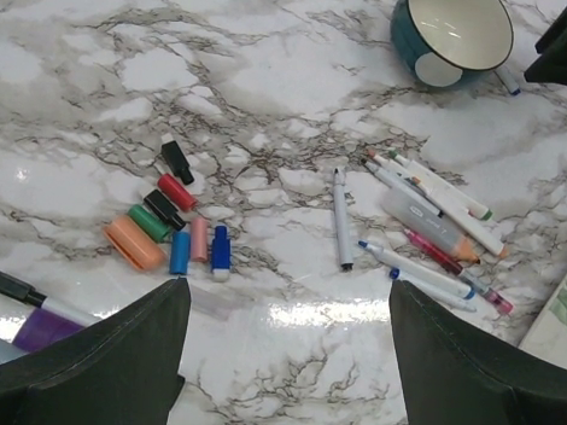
Of the single pen at x=342, y=219 and the purple-bodied marker at x=47, y=329, which one is farther from the camera? Answer: The single pen.
What's the 3D distance the purple-bodied marker at x=47, y=329 to the spot at pixel x=169, y=83? I need it in centimetres. Answer: 20.6 centimeters.
Which has the larger depth value, the spot at pixel x=238, y=65 or the round ceramic bowl at x=452, y=25? Answer: The round ceramic bowl at x=452, y=25.
Depth to the spot at pixel x=233, y=301, please. I need it in centimetres. Answer: 34.7 centimeters.
How much is the distance from the single pen at x=342, y=219 to the spot at pixel x=144, y=240? I need it in centimetres. Answer: 15.5 centimeters.
